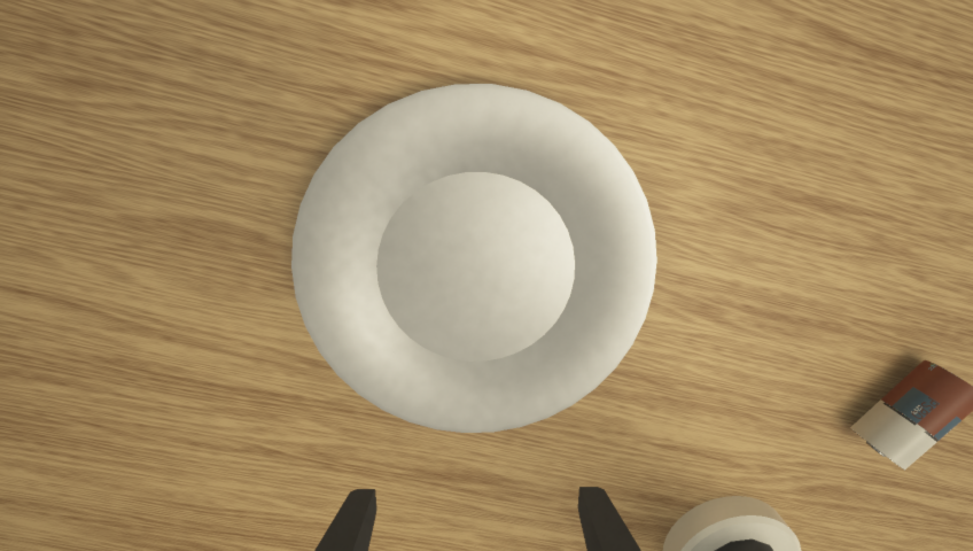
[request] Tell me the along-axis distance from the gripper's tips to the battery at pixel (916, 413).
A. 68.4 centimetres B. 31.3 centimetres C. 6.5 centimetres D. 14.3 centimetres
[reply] D
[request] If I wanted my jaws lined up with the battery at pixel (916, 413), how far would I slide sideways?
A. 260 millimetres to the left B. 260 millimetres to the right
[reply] B
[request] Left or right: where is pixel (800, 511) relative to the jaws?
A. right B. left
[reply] A
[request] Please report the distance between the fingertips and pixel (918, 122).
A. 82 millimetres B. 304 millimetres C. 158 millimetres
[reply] B
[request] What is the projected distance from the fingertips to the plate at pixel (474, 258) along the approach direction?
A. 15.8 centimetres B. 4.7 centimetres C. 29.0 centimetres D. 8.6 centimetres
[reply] A
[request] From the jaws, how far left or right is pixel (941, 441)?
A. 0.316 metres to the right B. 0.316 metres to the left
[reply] A
